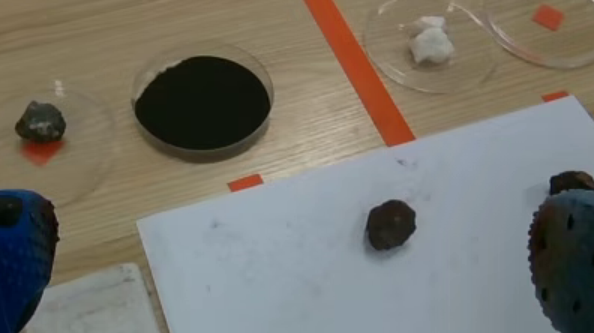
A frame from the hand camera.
### Looking at the picture, what's the actual width of the dark stone at (390, 227)? Measure in inches.
~1.0 in

### I'd like to know the distance between the small dark brown rock at (576, 176) and the dark stone at (390, 227). Measure in inches.
~4.5 in

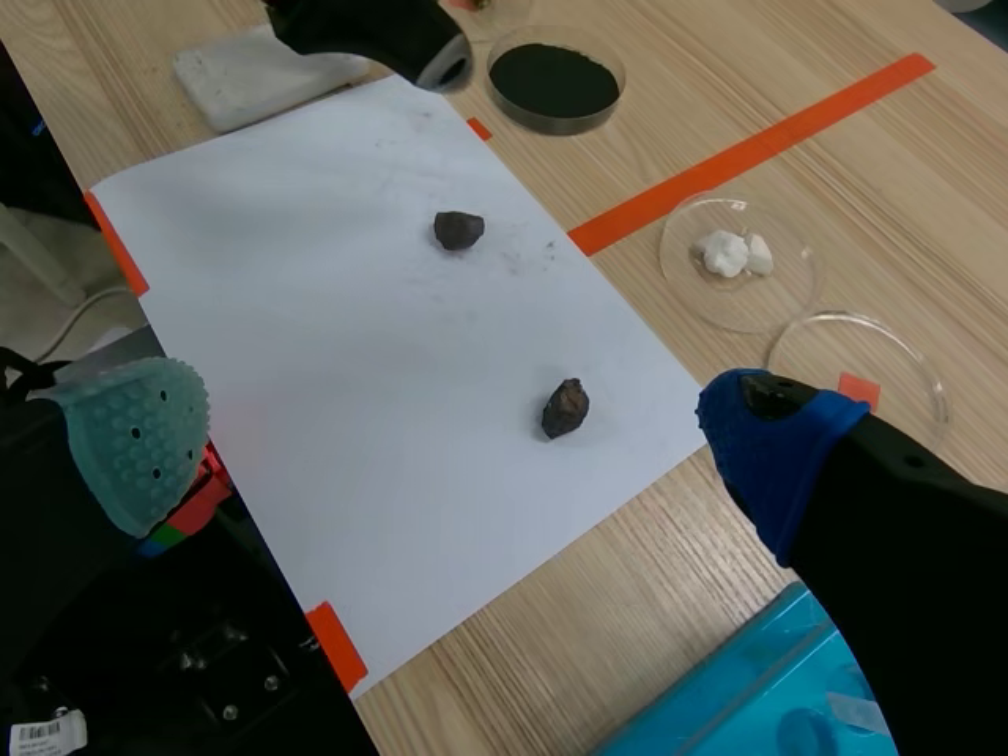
### Looking at the picture, what's the actual width of the small dark brown rock at (564, 410)? Measure in inches.
~0.7 in

### I'd like to know the distance between the white paper sheet at (383, 369) and the small dark brown rock at (564, 410). Measure in inches.
~3.6 in

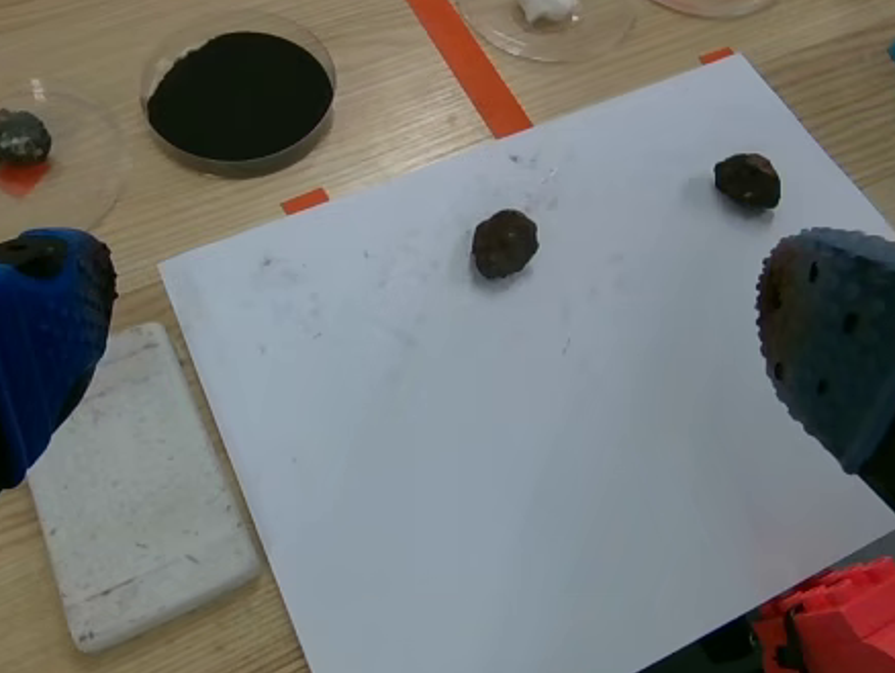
### I'd like to know the distance between the small dark brown rock at (744, 176) and the dark stone at (505, 244). Measure in inches.
~4.4 in

